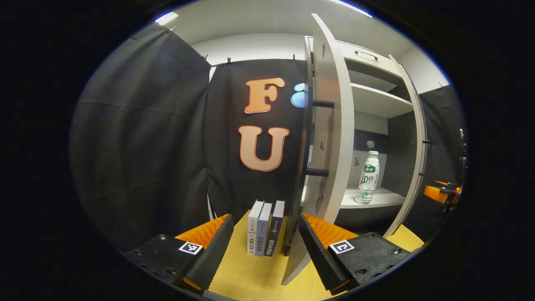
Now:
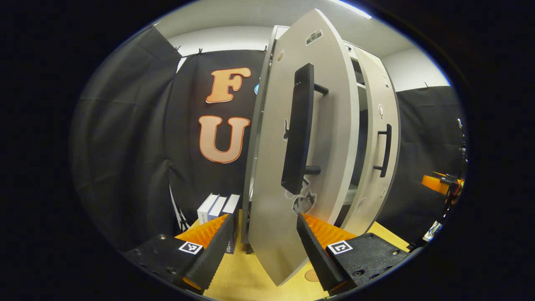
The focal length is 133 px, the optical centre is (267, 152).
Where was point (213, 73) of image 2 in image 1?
[247, 83]
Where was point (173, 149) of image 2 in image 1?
[212, 158]
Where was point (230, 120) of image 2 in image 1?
[270, 130]
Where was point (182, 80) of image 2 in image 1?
[216, 90]
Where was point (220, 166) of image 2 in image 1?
[260, 174]
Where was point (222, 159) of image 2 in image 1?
[263, 167]
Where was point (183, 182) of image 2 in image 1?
[221, 189]
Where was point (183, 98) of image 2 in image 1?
[220, 108]
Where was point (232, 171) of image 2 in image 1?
[274, 178]
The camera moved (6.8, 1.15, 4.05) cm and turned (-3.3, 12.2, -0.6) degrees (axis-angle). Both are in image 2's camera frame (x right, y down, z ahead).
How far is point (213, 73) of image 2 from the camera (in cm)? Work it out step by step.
Match in image 1: (247, 83)
Lens distortion: too large to triangulate
Estimated depth ≈ 73.1 cm
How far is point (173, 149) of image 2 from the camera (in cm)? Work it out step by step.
Match in image 1: (212, 158)
Lens distortion: too large to triangulate
Estimated depth ≈ 69.3 cm
